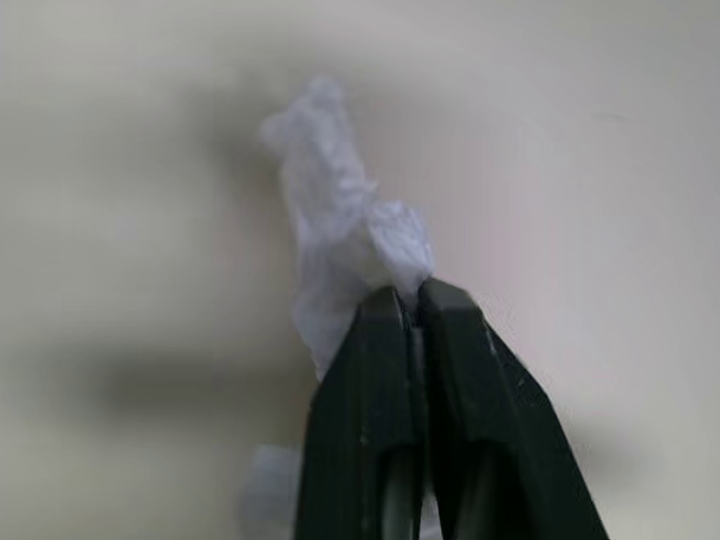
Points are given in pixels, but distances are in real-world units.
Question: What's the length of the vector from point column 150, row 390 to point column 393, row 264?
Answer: I get 5.6 centimetres.

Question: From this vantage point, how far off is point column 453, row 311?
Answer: Maybe 7.3 centimetres.

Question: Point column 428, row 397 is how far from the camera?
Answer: 7.0 centimetres from the camera.

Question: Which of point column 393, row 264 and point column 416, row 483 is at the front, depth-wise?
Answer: That's point column 416, row 483.

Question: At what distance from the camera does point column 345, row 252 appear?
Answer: Estimated at 9.2 centimetres.

